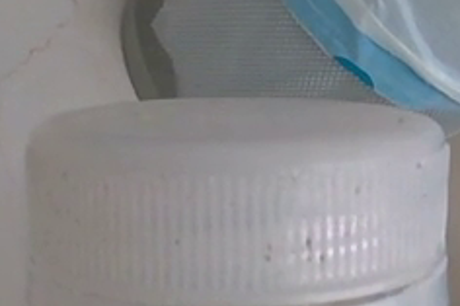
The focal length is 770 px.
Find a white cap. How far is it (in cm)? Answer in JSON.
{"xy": [230, 236], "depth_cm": 7.1}
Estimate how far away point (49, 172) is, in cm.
7.9
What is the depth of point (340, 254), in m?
0.073
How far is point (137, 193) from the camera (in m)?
0.072
